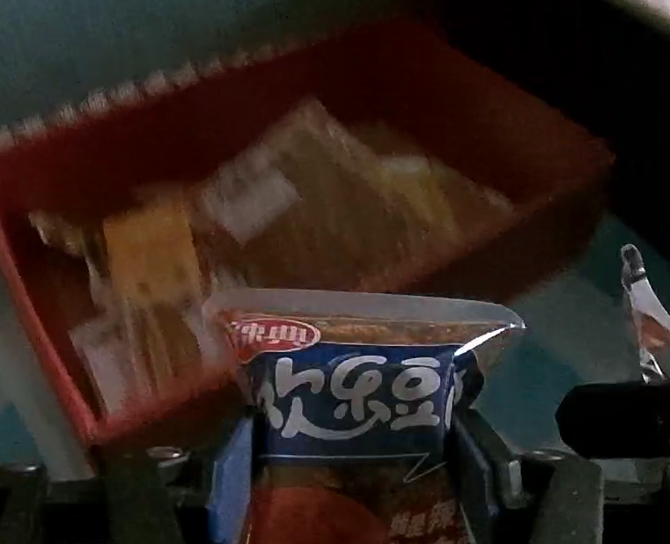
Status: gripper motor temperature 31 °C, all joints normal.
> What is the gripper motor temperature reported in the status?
31 °C
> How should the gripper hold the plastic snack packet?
Grip it gently but firmly so the packet doesn't slip or burst and its contents aren't crushed.
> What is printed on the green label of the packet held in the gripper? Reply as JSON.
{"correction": "The label on the held packet is blue, not green", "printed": "large white stylized characters"}
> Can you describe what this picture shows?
A gripper holds a plastic snack packet in front of an open red box with more wrapped items inside, in a dimly lit scene.
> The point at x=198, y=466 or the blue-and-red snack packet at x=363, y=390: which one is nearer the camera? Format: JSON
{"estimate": "point at x=198, y=466"}
